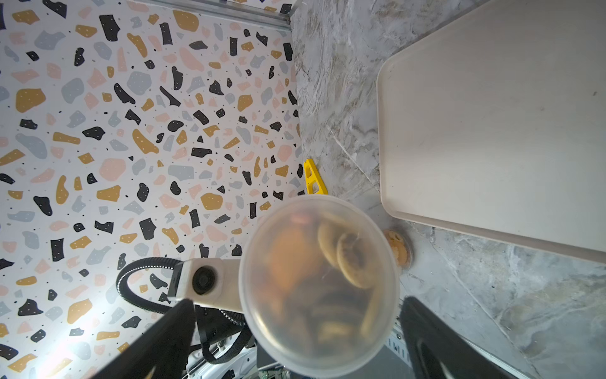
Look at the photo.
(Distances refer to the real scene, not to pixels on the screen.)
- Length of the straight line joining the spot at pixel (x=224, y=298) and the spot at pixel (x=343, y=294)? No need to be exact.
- 122 mm
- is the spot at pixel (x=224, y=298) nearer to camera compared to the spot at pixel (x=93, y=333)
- yes
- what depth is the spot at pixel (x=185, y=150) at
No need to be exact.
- 644 mm
